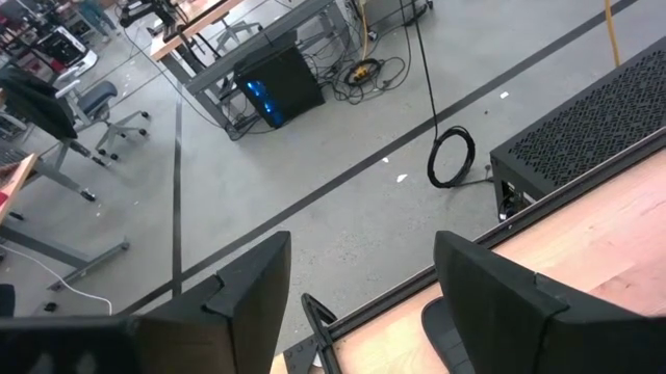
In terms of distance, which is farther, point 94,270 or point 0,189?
point 94,270

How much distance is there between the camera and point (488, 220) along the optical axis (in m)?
1.439

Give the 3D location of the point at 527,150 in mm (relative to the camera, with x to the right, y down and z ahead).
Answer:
(500, -105, 876)

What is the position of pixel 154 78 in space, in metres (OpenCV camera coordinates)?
(-2.477, -1.528, 4.569)

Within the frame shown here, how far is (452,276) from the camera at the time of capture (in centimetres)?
9.3

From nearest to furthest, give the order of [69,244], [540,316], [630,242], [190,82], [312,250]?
1. [540,316]
2. [630,242]
3. [312,250]
4. [190,82]
5. [69,244]

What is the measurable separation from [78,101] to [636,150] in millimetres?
4257

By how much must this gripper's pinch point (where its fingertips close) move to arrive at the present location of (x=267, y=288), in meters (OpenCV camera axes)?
(-0.026, 0.004, -0.030)

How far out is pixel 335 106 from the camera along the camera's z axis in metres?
2.425

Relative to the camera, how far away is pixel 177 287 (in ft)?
6.638

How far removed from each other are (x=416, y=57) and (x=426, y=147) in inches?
34.17

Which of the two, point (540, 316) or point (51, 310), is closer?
point (540, 316)

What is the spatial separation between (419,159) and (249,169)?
1.235 m

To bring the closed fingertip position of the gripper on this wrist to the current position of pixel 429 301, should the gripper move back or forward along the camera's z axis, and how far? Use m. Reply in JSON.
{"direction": "forward", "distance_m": 0.405}

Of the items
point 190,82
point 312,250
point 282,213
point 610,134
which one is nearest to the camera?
point 610,134

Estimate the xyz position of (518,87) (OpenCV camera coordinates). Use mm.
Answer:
(987, -554, 1807)

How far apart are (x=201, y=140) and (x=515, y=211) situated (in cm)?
267.0

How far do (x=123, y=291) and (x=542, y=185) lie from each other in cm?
247.3

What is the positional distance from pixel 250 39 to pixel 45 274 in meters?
2.488

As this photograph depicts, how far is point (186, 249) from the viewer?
7.196 ft

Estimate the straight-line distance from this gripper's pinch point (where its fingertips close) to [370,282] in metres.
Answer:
1.455

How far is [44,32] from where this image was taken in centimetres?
482.4

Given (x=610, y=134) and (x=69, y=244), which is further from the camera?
(x=69, y=244)

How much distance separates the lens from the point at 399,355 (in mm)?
489

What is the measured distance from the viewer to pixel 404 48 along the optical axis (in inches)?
97.66

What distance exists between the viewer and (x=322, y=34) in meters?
2.667

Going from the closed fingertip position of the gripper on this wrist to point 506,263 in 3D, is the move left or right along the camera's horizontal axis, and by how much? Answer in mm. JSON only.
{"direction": "right", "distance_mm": 31}
